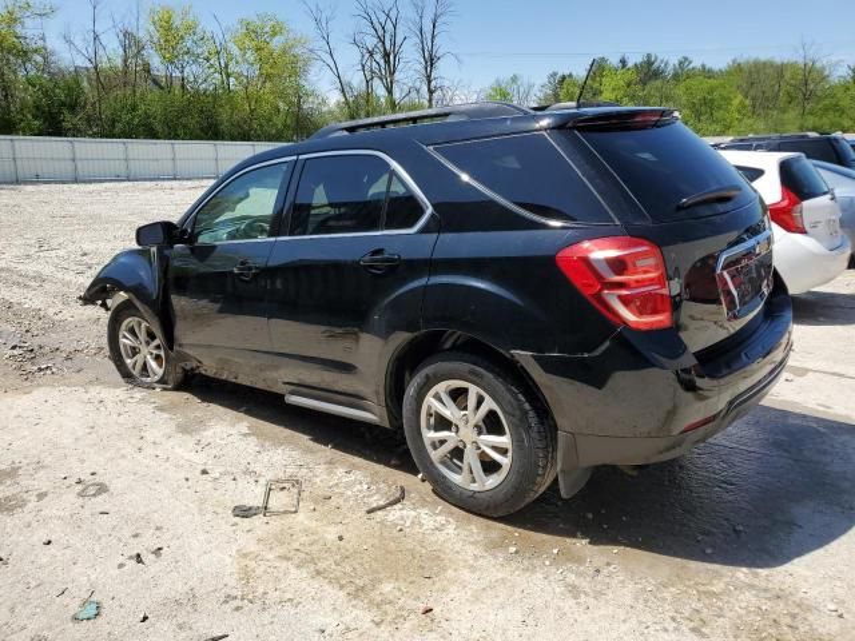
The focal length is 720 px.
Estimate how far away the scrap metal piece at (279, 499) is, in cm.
380.7
